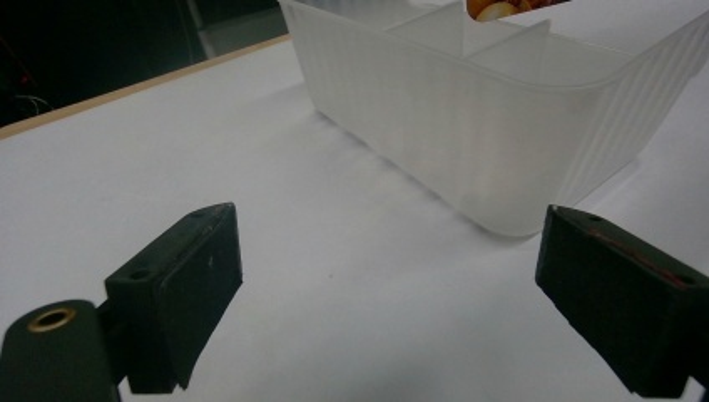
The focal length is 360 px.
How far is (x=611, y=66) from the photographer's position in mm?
224

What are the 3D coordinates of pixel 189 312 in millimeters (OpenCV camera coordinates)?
(-33, 22, 72)

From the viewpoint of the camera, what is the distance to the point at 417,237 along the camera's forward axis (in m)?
0.204

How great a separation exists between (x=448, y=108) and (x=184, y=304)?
0.450 feet

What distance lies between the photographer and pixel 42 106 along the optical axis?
1.510 m

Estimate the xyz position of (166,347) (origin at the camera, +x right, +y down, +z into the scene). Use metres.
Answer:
(-0.034, 0.026, 0.065)

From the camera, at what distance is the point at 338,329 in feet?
0.554

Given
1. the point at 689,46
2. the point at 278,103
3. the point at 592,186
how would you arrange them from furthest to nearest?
the point at 278,103, the point at 592,186, the point at 689,46

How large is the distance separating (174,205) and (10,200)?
0.457ft

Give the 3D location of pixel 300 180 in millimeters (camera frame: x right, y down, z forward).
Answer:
(-38, -15, 251)

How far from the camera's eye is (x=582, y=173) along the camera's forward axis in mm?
167

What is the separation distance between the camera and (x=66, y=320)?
0.198ft

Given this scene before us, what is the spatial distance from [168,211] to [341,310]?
14.4 centimetres

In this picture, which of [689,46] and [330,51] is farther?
[330,51]

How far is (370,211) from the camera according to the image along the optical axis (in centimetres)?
22.1

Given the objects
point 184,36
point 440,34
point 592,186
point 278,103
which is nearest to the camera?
point 592,186

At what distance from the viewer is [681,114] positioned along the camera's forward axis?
0.834ft

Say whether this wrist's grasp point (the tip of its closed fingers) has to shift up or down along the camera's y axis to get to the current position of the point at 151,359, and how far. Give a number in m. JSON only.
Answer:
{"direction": "down", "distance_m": 0.021}

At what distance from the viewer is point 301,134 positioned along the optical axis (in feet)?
0.960

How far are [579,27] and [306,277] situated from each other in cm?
39.4

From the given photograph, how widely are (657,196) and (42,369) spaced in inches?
10.46

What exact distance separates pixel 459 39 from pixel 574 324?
0.869 feet

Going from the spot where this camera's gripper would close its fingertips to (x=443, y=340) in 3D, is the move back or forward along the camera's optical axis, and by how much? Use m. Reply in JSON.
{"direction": "forward", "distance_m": 0.046}

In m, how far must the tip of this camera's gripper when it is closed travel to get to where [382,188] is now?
0.123

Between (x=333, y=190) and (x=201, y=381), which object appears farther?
(x=333, y=190)

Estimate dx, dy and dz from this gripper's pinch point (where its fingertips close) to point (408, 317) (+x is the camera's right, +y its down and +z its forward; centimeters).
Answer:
(1.6, 4.7, 5.6)

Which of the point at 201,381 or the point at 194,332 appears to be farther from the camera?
the point at 201,381
